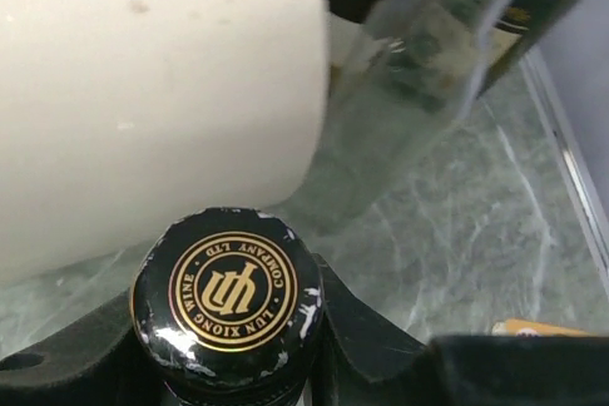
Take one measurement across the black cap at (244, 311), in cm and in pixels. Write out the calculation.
Actual span ~ 3.1 cm
Endpoints: (157, 368), (318, 264)
Apparent span = sqrt((318 - 157)**2 + (368 - 264)**2) = 192 px
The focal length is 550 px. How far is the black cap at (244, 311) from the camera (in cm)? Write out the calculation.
Depth = focal length * actual span / apparent span = 550 * 3.1 / 192 = 8.9 cm
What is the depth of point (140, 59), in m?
0.167
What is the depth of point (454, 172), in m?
0.422
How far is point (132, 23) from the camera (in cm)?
16.2
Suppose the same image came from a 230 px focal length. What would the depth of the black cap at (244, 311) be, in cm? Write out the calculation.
Depth = focal length * actual span / apparent span = 230 * 3.1 / 192 = 3.7 cm
